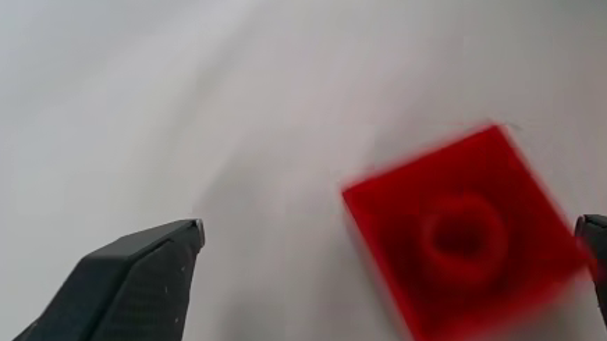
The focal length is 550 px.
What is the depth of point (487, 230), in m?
0.103
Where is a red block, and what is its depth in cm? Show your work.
Position in the image: (472, 248)
Edge pixels: (426, 153), (511, 322)
Size in the image = √((511 - 426)² + (322 - 153)²) = 189 px
Actual size ≈ 3.6 cm
Depth = focal length × actual size / size in the image = 550 × 3.6 / 189 = 10.5 cm
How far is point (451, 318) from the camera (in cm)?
10.2
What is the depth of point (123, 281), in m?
0.070
